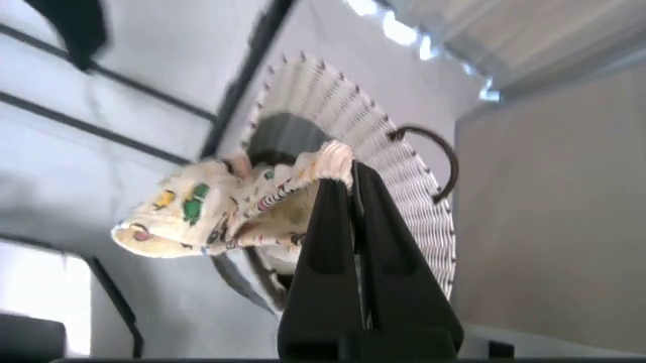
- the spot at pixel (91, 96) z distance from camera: 75.7cm
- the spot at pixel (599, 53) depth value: 117.5cm
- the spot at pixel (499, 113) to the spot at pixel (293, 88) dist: 95.9cm
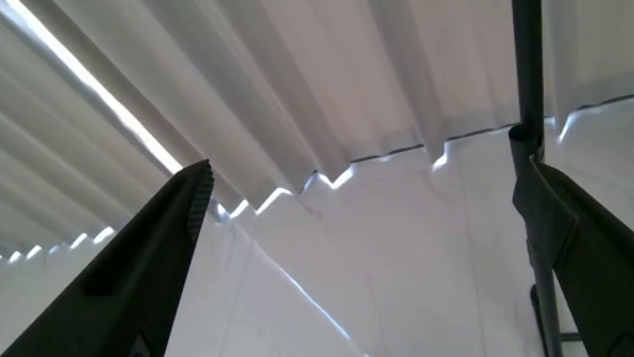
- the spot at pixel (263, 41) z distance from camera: 120.8cm
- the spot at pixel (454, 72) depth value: 122.7cm
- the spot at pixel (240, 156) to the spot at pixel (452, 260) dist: 84.2cm
